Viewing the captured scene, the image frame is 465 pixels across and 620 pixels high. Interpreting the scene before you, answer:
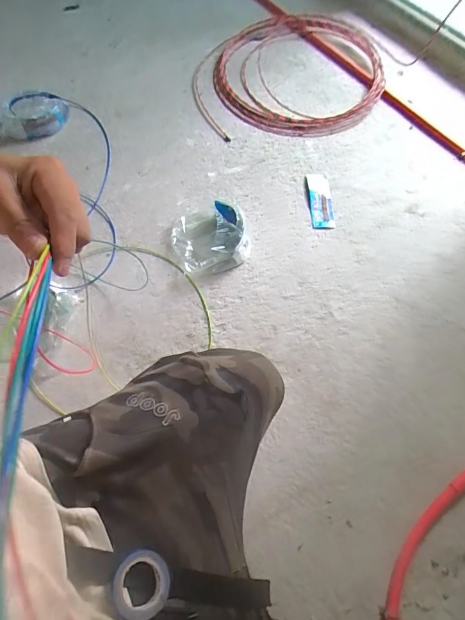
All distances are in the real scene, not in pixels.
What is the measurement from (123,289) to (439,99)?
1.20m

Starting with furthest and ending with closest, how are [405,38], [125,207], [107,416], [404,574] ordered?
[405,38] > [125,207] > [404,574] > [107,416]

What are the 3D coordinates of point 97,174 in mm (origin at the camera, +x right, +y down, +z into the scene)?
(-410, -410, 1127)

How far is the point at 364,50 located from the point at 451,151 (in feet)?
1.60

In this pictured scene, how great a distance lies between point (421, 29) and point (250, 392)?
161.0cm

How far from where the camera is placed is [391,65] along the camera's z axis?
1293mm

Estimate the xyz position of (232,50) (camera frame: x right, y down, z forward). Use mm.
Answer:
(-1, -884, 1271)

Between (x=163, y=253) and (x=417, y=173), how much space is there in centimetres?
77.9

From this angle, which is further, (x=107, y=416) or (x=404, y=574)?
(x=404, y=574)

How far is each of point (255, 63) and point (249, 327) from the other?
963 millimetres

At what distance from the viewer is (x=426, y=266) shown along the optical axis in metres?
0.95

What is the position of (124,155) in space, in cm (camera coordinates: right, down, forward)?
(-31.0, -44.2, 106.9)

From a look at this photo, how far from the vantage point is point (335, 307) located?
0.91 metres

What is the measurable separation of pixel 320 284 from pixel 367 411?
316 millimetres

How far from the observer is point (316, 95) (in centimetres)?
124.6

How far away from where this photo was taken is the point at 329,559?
2.247ft

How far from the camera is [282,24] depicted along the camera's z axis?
1.27 meters

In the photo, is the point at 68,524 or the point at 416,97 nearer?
the point at 68,524

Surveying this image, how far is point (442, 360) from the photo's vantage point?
2.849 ft

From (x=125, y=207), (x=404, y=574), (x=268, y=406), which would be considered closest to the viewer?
(x=268, y=406)

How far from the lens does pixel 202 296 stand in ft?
2.97

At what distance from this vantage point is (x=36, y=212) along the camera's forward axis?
329 millimetres
